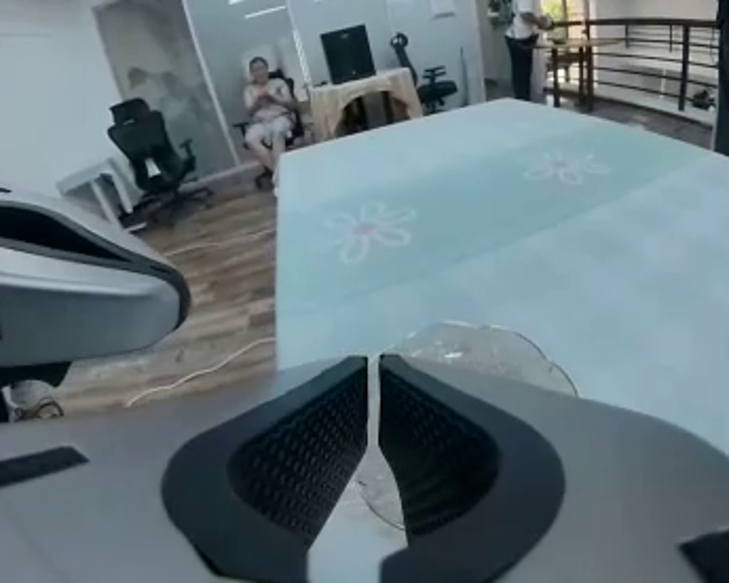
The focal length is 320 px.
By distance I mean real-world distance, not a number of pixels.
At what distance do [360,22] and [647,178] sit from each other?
10.445 ft

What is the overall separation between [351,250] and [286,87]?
2.832 metres

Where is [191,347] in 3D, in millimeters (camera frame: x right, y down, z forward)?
(-752, 272, 1367)

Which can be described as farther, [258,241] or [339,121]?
[339,121]

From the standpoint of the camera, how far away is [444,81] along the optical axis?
2.671 meters

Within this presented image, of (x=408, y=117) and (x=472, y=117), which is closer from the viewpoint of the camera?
(x=472, y=117)

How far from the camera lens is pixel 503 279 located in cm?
31.6

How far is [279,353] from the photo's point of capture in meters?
0.318

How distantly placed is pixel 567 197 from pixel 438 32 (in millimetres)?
3277

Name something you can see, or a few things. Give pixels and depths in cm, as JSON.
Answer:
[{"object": "plate", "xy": [497, 351], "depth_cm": 25.9}]

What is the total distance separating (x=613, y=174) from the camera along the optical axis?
1.269 ft

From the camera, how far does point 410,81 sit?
2180 mm

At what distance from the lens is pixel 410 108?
2.320 m

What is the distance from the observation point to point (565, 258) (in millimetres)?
310

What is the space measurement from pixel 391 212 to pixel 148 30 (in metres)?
3.611

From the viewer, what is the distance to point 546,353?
0.245m

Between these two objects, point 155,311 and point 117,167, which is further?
point 117,167

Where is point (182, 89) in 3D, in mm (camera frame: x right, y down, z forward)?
(-1922, -1926, 2587)
